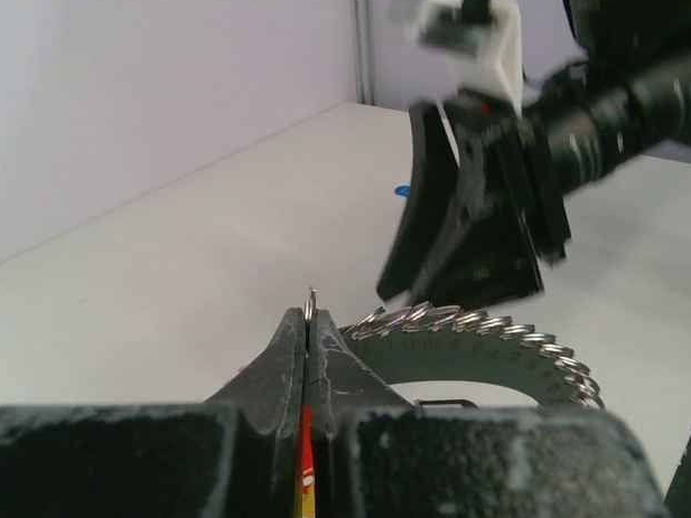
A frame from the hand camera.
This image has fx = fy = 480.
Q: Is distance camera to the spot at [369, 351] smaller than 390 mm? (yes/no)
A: yes
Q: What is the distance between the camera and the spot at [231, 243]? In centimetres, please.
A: 59.5
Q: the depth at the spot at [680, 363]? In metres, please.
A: 0.394
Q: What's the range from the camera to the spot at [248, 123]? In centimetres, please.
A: 83.3
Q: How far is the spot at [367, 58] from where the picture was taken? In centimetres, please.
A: 97.2
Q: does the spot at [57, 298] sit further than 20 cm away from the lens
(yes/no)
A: yes
